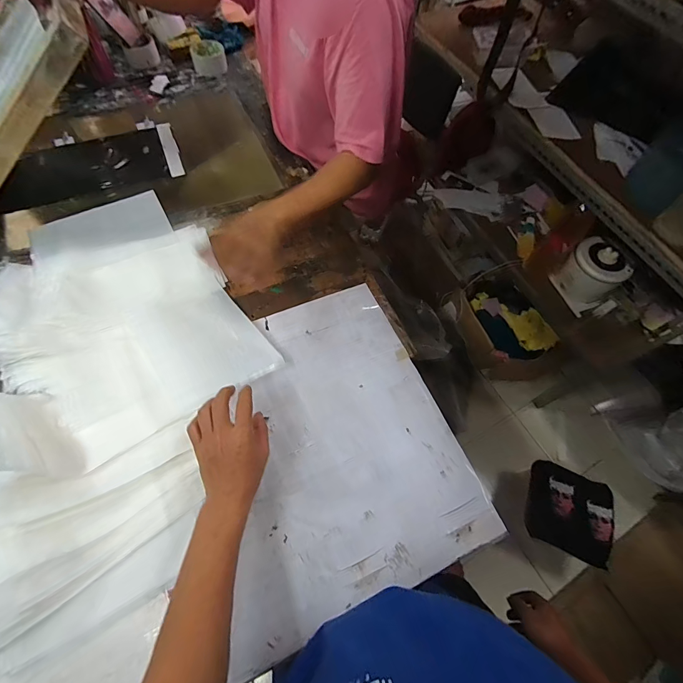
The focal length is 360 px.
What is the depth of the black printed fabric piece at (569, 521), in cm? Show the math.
Edge pixels: (527, 495), (614, 532)
Actual size ≈ 28.9 cm
Size in pixels = √((614 − 527)² + (532 − 495)²) = 95 px
Distance = focal length × actual size ÷ size in pixels = 360 × 28.9 ÷ 95 = 109.5 cm
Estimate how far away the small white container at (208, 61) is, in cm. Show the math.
Edge pixels: (208, 39), (208, 78)
Actual size ≈ 10.7 cm
Size in pixels = 78 − 39 = 39 px
Distance = focal length × actual size ÷ size in pixels = 360 × 10.7 ÷ 39 = 98.8 cm
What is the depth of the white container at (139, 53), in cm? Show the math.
Edge pixels: (127, 62), (158, 49)
Actual size ≈ 8.8 cm
Size in pixels = √((158 − 127)² + (62 − 49)²) = 34 px
Distance = focal length × actual size ÷ size in pixels = 360 × 8.8 ÷ 34 = 93.2 cm
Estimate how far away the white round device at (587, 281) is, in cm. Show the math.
Edge pixels: (562, 298), (618, 249)
Actual size ≈ 22.7 cm
Size in pixels = √((618 − 562)² + (298 − 249)²) = 74 px
Distance = focal length × actual size ÷ size in pixels = 360 × 22.7 ÷ 74 = 110.4 cm
